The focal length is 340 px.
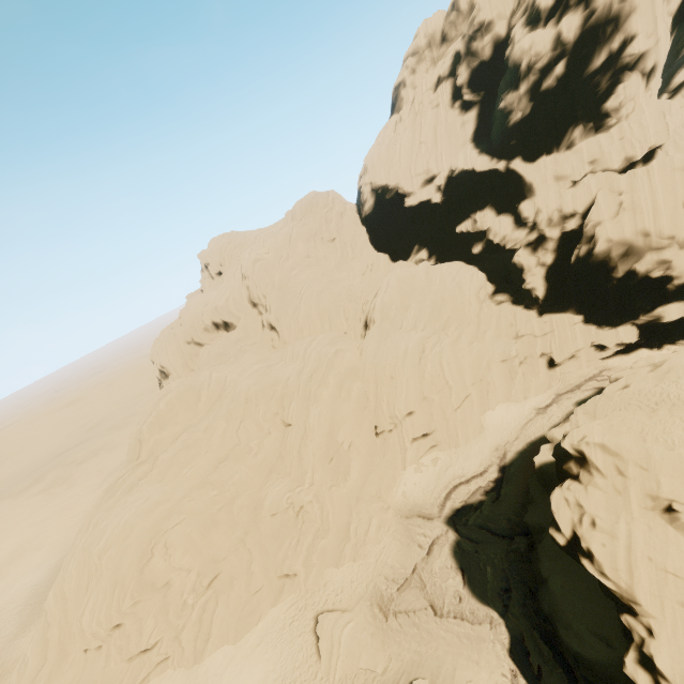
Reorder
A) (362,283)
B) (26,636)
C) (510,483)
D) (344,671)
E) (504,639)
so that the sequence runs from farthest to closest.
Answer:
(362,283)
(26,636)
(510,483)
(344,671)
(504,639)

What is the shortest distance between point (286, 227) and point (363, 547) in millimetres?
43222

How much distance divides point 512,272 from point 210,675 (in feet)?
146

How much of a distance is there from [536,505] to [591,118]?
33.4m

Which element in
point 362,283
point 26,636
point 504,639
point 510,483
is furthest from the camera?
point 362,283

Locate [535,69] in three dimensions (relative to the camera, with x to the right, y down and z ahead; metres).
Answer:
(17.47, -24.65, 30.91)

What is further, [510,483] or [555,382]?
[555,382]

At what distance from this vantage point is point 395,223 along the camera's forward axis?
49.6 m

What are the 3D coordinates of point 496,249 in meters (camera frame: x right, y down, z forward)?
(17.74, -10.64, 39.46)

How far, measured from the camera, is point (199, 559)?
25.2 metres

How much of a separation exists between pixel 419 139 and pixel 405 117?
607 centimetres

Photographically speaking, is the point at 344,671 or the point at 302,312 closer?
the point at 344,671

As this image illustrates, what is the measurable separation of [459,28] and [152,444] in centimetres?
5795

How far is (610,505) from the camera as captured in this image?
13.8 meters

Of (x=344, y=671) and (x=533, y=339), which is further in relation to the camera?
(x=533, y=339)

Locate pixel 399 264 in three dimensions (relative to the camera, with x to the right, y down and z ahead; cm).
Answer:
(848, -1138, 5041)

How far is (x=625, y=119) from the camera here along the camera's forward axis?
29488 mm

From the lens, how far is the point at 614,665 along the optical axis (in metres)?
15.3

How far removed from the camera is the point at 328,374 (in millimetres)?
32843

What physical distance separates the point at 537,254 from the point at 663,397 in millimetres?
18541

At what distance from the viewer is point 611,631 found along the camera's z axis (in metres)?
16.2

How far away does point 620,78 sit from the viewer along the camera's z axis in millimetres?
28351

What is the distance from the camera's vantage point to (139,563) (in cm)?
2339
